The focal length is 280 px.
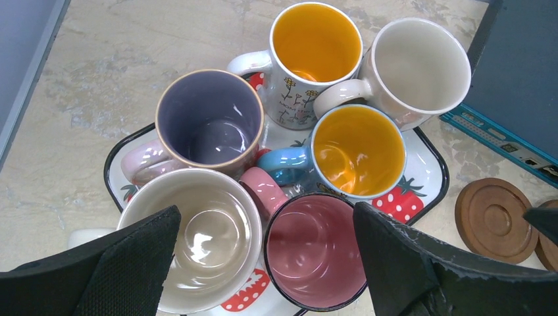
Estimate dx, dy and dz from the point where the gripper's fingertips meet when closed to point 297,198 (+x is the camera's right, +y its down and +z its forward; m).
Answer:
(0.018, 0.004, 0.068)

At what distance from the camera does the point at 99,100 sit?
1.112ft

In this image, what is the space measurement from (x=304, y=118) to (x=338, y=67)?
0.066 m

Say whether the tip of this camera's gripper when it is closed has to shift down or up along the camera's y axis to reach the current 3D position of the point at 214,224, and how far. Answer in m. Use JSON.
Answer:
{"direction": "down", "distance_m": 0.044}

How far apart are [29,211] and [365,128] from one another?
36.0cm

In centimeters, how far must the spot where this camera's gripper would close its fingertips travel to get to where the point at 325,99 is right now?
13.4

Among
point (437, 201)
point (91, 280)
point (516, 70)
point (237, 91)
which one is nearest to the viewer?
point (91, 280)

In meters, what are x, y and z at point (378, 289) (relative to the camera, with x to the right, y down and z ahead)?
(0.038, 0.051, 0.112)

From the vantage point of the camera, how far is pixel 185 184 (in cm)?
21.7

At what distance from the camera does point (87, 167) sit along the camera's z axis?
318 millimetres

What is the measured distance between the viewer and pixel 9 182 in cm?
30.4

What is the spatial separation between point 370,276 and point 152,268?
0.091 meters

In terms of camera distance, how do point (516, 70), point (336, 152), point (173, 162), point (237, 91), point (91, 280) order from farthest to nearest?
point (516, 70) → point (336, 152) → point (237, 91) → point (173, 162) → point (91, 280)

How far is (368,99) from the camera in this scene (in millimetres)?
249

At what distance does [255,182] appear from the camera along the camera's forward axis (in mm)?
232

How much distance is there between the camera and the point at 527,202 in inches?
14.62

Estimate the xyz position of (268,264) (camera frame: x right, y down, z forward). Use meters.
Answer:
(-0.011, 0.074, 0.203)

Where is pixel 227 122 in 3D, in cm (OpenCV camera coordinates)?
(-6.5, -4.4, 32.7)

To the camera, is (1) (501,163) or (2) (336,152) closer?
(2) (336,152)

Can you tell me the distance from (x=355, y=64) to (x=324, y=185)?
0.116 metres

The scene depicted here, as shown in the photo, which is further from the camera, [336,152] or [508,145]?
[508,145]

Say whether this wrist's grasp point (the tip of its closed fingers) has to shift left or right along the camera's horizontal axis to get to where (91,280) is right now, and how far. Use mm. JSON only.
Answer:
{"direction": "left", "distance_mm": 46}

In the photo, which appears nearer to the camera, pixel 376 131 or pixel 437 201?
pixel 376 131

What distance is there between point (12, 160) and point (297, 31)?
34.1cm

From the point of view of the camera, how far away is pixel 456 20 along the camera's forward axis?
449 millimetres

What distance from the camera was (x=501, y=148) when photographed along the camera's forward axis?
15.06 inches
